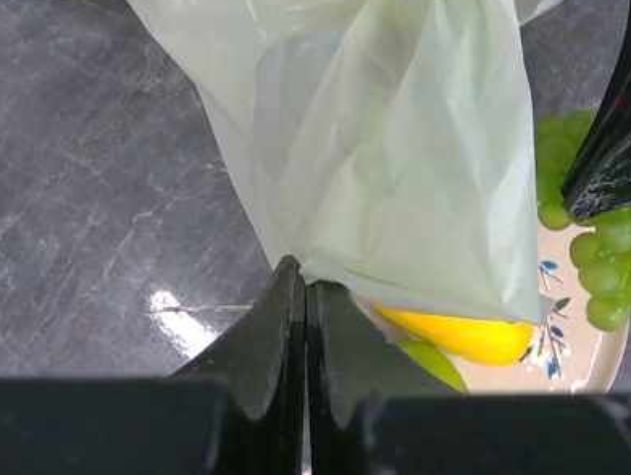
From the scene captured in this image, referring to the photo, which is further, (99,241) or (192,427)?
(99,241)

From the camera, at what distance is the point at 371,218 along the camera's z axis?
12.3 cm

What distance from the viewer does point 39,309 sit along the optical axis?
372mm

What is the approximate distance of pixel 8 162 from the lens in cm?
36.1

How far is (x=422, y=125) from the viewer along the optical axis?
123 mm

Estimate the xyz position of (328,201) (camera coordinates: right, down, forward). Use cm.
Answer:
(0.3, -0.8, 12.9)

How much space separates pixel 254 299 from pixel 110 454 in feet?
1.173

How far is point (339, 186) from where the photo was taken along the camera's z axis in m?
0.128

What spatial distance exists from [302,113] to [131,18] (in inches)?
10.06

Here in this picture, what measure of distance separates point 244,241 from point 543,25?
0.234m

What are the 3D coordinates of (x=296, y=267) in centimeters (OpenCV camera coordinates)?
(-0.4, 0.6, 13.8)

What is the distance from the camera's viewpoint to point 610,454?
0.032 metres

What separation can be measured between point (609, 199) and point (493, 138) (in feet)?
0.580

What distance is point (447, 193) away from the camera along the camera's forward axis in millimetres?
119

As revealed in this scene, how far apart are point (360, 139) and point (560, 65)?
12.51 inches

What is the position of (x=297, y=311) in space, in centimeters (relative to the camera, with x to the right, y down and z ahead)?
(-0.3, 1.3, 11.2)

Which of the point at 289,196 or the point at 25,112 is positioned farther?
the point at 25,112

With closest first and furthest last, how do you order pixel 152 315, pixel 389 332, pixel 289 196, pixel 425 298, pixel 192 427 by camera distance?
pixel 192 427, pixel 425 298, pixel 289 196, pixel 389 332, pixel 152 315

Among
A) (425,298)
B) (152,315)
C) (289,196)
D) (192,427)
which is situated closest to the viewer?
(192,427)

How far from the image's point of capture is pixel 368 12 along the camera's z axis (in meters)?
0.135

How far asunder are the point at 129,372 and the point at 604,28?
36.9cm

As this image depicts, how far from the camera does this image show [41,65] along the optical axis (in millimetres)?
358

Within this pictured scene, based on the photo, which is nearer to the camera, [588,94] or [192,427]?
[192,427]
